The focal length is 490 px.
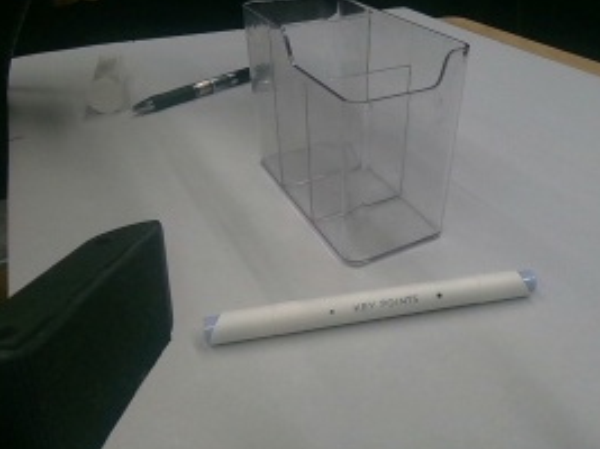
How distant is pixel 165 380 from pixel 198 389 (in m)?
0.014

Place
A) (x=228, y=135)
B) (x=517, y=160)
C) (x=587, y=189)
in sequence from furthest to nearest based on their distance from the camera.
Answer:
(x=228, y=135)
(x=517, y=160)
(x=587, y=189)

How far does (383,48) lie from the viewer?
0.840 ft

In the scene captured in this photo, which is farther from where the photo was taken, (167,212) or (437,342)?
(167,212)

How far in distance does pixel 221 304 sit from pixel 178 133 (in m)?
0.186

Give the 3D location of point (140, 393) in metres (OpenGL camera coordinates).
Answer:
(-0.059, -0.063, -0.190)

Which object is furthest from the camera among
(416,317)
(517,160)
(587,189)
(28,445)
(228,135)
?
(228,135)

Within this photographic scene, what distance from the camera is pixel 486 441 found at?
0.537 ft

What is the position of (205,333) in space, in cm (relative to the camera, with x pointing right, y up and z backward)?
(-3.7, -4.4, -20.2)

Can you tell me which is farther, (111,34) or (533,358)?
(111,34)

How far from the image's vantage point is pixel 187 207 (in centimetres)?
29.0

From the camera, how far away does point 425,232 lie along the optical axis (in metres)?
0.251

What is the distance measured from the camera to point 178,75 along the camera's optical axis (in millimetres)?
470

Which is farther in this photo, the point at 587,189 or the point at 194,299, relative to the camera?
the point at 587,189

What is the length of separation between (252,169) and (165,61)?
245mm

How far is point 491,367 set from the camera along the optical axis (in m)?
0.188

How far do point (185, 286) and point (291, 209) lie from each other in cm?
7.7

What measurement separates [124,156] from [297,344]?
208mm

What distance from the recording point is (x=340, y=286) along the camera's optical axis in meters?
0.231

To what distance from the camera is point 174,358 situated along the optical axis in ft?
0.662

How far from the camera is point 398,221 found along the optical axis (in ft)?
0.775

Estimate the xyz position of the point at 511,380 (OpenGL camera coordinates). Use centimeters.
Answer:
(8.1, -6.0, -18.2)
